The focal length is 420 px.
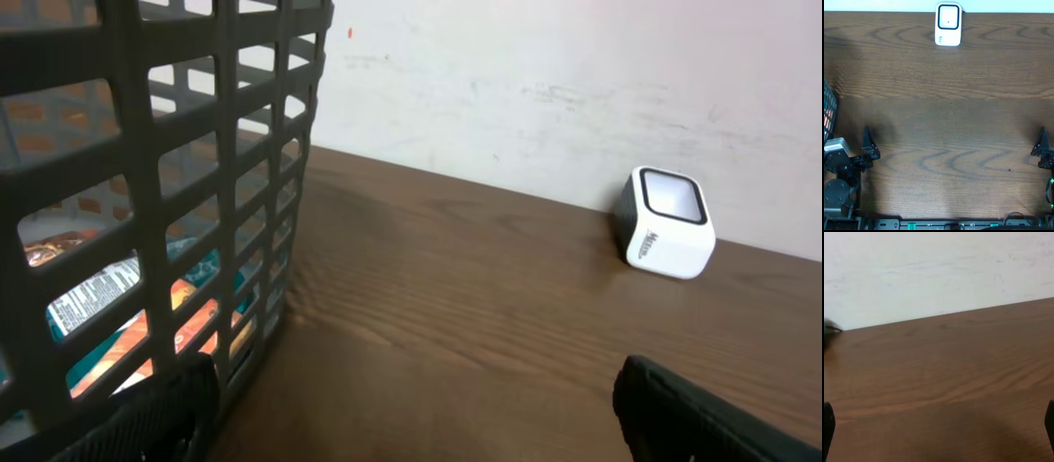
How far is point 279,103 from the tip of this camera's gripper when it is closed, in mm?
132

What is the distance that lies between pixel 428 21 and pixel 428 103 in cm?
9.9

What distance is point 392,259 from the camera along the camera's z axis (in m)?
0.417

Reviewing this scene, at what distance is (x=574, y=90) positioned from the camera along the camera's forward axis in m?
0.517

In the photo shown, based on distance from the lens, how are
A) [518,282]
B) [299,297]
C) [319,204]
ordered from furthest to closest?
[319,204] → [518,282] → [299,297]

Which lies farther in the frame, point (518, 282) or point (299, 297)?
point (518, 282)

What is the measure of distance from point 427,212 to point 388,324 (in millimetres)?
198

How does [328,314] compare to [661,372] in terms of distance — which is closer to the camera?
[661,372]

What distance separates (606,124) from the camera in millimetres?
527

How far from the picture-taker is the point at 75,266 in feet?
0.325

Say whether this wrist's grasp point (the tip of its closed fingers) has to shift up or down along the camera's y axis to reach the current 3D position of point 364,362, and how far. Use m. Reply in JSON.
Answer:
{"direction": "down", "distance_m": 0.061}

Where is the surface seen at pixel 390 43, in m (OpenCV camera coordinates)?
(-0.029, -0.244, 0.536)

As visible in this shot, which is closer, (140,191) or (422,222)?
(140,191)

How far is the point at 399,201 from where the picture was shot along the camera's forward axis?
1.693ft

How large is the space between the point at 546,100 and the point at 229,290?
467 millimetres

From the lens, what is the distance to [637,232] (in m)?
0.449

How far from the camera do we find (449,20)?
1.675 feet

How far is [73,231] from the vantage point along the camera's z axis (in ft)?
1.025

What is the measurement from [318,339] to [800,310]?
518 millimetres

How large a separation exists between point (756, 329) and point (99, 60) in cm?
54.0

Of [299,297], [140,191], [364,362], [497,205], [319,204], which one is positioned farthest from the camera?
[497,205]

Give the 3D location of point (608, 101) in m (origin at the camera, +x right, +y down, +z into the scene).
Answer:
(0.241, -0.161, 0.515)

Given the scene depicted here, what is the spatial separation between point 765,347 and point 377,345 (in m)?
0.369

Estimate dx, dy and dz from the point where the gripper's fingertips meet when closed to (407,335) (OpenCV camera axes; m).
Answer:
(-0.004, 0.049, 0.237)

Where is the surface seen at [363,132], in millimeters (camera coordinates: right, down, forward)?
(-74, -143, 603)

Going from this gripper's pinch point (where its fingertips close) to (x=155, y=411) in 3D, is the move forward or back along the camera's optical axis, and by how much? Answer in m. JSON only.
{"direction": "back", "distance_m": 0.020}

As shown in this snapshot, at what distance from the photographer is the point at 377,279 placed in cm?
38.6
